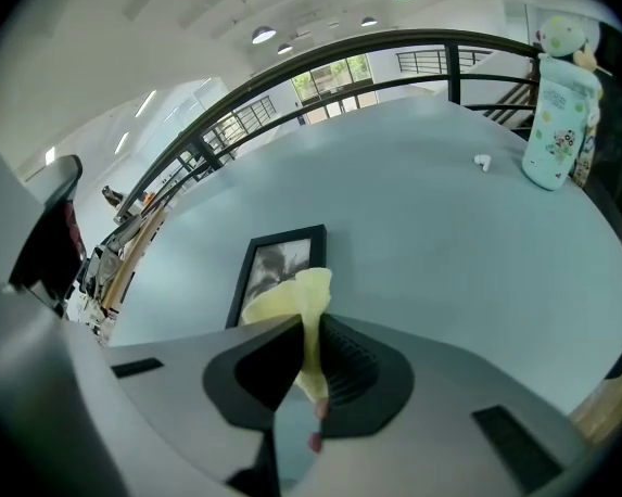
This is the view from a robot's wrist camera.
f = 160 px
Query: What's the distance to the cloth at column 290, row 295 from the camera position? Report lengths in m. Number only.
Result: 0.12
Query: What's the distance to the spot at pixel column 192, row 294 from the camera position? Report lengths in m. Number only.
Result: 0.25
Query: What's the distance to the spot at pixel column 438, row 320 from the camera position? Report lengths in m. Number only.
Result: 0.12
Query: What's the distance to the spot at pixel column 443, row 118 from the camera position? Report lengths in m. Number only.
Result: 0.25
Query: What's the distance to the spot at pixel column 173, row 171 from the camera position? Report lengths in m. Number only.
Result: 4.04
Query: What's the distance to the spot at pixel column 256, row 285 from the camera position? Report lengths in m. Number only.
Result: 0.20
